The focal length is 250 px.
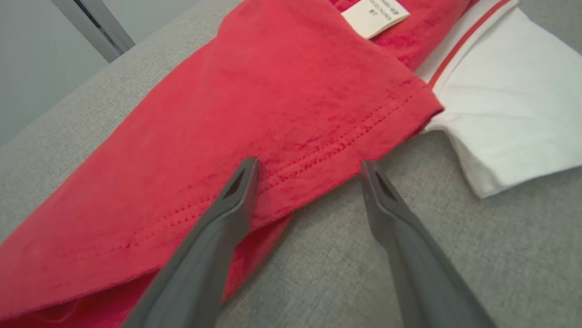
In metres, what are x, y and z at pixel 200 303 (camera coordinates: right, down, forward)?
(-0.022, 0.034, 0.062)

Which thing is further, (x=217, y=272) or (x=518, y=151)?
(x=518, y=151)

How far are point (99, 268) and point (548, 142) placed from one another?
0.205 meters

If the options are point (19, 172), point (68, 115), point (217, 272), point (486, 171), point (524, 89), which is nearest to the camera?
point (217, 272)

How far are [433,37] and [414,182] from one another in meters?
0.078

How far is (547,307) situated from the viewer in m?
0.088

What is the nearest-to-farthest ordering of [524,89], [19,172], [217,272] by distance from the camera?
[217,272], [524,89], [19,172]

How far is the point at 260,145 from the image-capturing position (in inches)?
4.59

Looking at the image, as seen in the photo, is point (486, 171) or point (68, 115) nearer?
point (486, 171)

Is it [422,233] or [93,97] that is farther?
[93,97]

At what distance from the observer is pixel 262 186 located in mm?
111

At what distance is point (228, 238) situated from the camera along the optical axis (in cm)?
7.8

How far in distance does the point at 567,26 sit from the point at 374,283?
0.225 m

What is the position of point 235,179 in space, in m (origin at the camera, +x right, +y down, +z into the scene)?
(-0.020, 0.006, 0.095)

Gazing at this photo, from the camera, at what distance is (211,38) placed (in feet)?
0.778

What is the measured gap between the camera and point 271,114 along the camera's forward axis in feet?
0.401

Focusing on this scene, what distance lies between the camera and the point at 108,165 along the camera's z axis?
138 millimetres

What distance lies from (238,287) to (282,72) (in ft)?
0.344

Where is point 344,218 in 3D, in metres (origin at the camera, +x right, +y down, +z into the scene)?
(0.024, 0.024, 0.113)

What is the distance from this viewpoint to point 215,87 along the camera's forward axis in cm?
14.3

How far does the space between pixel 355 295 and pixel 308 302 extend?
1.8cm

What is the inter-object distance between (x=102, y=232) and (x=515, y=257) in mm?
173

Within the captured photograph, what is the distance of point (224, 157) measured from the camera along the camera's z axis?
117 millimetres
